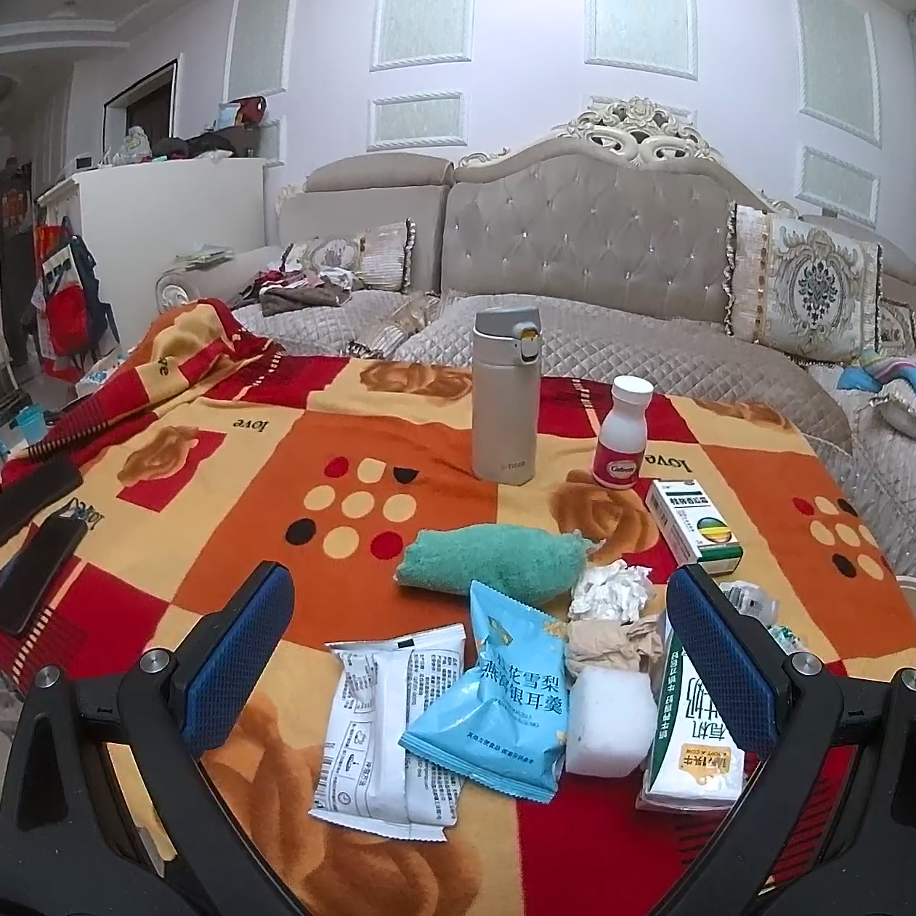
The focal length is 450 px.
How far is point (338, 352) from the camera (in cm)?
121.7
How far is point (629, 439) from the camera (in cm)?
41.4
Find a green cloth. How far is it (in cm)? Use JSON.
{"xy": [532, 566], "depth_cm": 28.8}
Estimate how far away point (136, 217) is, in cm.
113.9
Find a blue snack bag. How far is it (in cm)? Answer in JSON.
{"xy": [496, 727], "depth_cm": 19.5}
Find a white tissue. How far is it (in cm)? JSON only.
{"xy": [609, 593], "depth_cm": 29.2}
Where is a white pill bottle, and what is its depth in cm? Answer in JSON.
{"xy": [622, 442], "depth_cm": 41.6}
